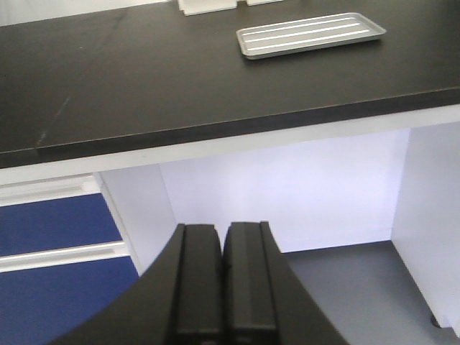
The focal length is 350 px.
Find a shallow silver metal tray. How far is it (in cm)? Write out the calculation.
Location: (318, 32)
Endpoints: (240, 45), (374, 23)
Size in pixels = √((374 − 240)² + (45 − 23)²) = 136 px
Actual size ≈ 23.6 cm
Distance = focal length × actual size / size in pixels = 350 × 23.6 / 136 = 60.7 cm
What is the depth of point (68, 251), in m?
0.62
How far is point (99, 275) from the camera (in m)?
0.66
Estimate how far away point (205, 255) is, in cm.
9.8
